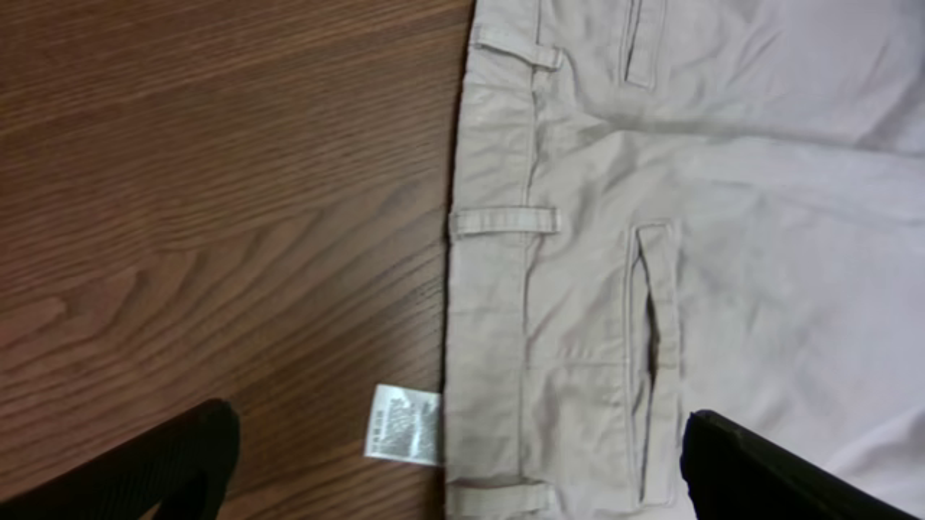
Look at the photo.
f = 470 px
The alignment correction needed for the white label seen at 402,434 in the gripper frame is 3 centimeters left and 11 centimeters down.
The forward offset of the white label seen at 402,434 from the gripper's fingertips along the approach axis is 11 centimeters.
